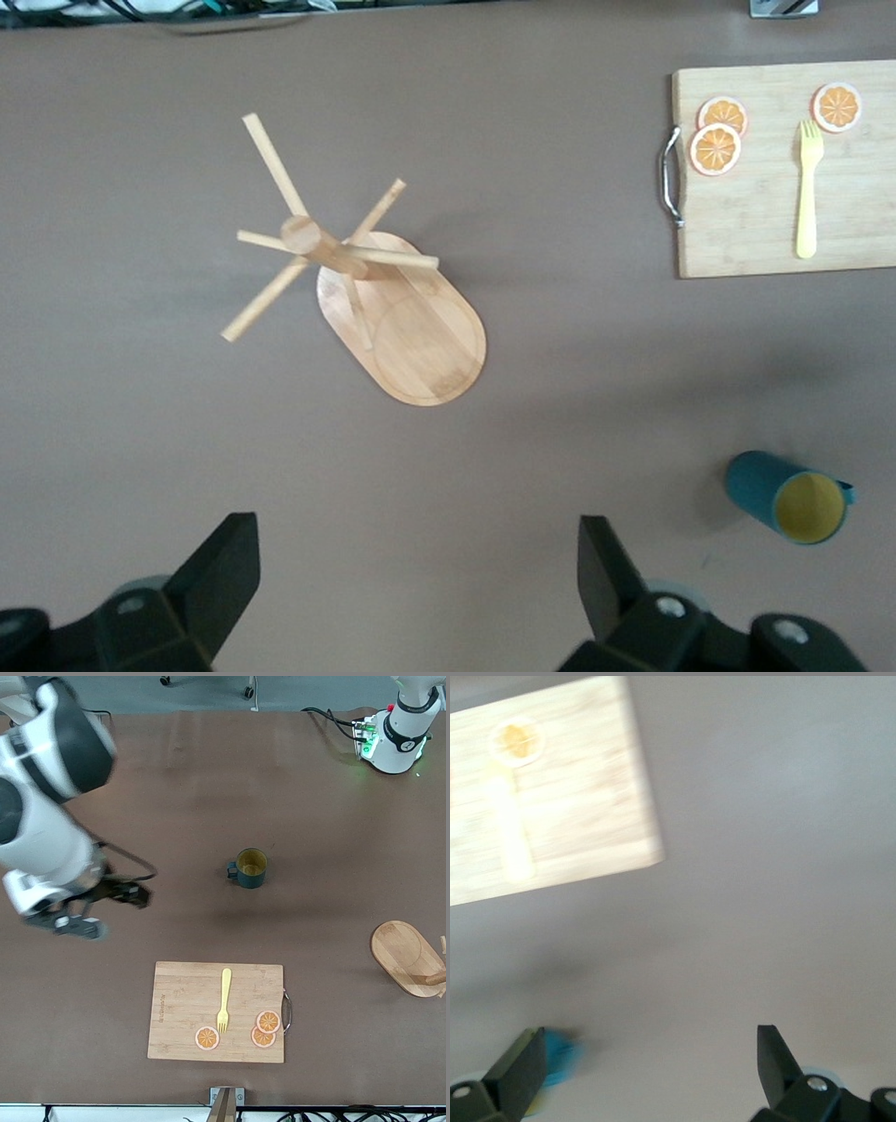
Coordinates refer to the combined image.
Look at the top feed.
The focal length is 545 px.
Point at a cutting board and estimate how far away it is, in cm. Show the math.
Position in the image: (854, 223)
Opposite edges: (782, 65), (790, 272)
Apparent size = √((790 − 782)² + (272 − 65)²) = 207 px
Actual size ≈ 23.9 cm
Distance = focal length × actual size / apparent size = 545 × 23.9 / 207 = 62.9 cm
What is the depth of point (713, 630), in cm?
10.5
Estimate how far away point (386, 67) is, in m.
0.613
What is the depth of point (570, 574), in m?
0.657
